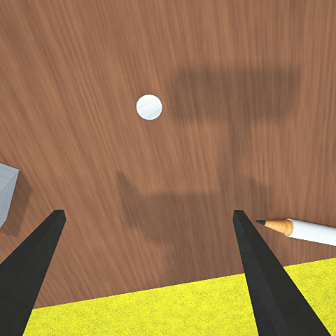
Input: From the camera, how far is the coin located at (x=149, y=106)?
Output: The coin located at (x=149, y=106) sits about 0.196 metres away.
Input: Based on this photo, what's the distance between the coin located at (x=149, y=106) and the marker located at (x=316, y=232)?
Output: Approximately 0.185 metres.
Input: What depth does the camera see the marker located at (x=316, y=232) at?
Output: Close to 0.246 metres.
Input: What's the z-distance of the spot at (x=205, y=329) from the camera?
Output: Somewhere near 1.767 metres.
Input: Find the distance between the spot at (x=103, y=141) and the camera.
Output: 0.210 metres.
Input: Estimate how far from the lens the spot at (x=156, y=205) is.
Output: Its depth is about 0.243 metres.
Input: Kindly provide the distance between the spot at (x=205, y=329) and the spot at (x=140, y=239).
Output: approx 1.814 metres
